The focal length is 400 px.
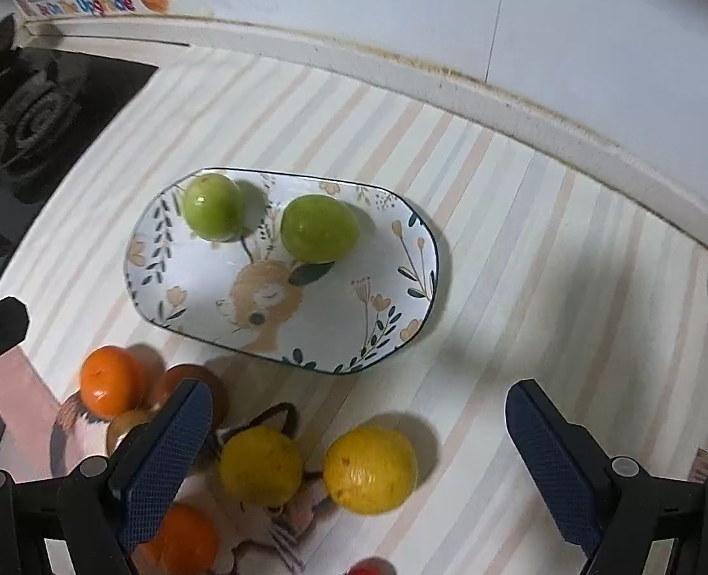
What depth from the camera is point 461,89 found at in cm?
35.1

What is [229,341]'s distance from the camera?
0.969 ft

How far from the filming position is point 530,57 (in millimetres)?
284

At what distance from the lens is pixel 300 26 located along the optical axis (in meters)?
0.39

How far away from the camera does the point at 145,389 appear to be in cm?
30.2

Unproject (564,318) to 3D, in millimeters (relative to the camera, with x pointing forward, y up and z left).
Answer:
(302, -27, -176)

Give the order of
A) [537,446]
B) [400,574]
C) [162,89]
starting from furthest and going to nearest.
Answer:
[162,89], [400,574], [537,446]

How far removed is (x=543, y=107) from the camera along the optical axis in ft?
1.07

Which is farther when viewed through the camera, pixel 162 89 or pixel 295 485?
pixel 162 89

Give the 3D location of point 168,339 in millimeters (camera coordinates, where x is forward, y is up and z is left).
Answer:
(329, -47, 165)

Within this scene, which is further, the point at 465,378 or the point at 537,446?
the point at 465,378

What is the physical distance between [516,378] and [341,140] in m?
0.28

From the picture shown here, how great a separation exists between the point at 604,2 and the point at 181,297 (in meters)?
0.43

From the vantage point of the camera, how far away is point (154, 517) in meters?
0.07

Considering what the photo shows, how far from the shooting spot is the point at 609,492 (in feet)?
0.21

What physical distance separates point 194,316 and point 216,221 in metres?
0.08

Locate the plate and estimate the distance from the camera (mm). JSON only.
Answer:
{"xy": [360, 311], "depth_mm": 313}

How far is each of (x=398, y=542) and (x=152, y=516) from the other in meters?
0.24
